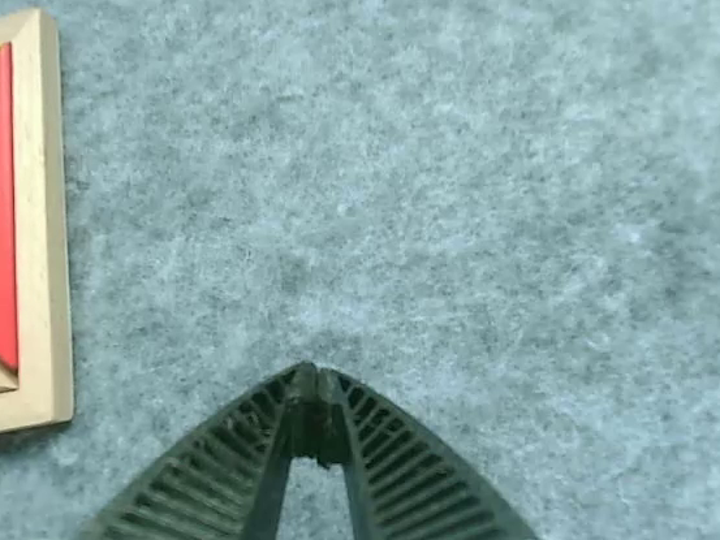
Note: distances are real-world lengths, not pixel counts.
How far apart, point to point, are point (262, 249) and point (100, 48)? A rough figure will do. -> The distance is about 83mm.
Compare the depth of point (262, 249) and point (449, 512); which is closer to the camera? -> Point (449, 512) is nearer the lens.
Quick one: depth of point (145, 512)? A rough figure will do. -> Approximately 84mm.
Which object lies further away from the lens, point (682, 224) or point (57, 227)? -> That would be point (57, 227).
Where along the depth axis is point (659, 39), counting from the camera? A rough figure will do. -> It's roughly 141mm from the lens.
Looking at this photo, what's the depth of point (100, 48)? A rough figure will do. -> That's 175mm.
